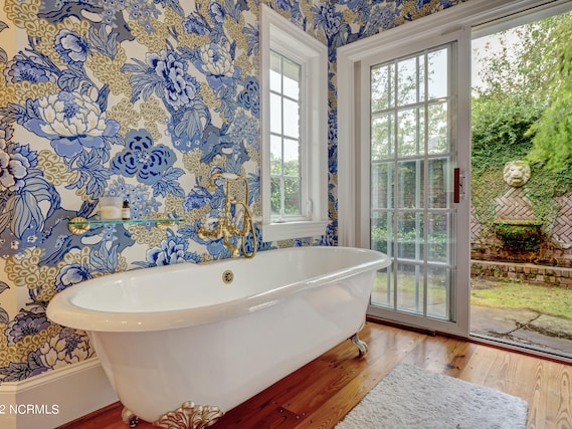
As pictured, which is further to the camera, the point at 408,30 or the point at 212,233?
the point at 408,30

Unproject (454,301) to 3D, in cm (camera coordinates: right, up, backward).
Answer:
(116, -60, -218)

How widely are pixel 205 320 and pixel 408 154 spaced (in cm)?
201

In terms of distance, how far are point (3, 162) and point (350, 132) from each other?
7.38 feet

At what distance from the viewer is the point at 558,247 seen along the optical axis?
4368mm

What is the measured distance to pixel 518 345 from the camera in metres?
2.03

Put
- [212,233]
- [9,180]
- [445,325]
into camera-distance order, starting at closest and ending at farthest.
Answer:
[9,180], [212,233], [445,325]

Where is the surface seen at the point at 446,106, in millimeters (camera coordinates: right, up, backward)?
(1122, 750, -2216)

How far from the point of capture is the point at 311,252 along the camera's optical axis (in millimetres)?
2277

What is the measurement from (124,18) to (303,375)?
6.47 feet

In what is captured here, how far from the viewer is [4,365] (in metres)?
1.23

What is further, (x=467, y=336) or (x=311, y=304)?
(x=467, y=336)

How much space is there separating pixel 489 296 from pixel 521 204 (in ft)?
6.39

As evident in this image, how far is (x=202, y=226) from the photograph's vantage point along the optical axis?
6.11 ft

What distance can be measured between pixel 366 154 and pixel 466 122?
2.48ft

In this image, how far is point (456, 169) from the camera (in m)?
2.13

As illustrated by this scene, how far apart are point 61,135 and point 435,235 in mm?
2260

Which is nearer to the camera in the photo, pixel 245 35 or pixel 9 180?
pixel 9 180

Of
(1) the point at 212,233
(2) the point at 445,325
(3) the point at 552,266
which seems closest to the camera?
(1) the point at 212,233

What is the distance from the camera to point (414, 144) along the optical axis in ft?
7.75

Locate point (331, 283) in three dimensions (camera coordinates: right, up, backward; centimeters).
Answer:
(20, -31, -144)

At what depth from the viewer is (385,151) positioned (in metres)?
2.52

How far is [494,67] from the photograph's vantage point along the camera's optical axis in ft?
16.4
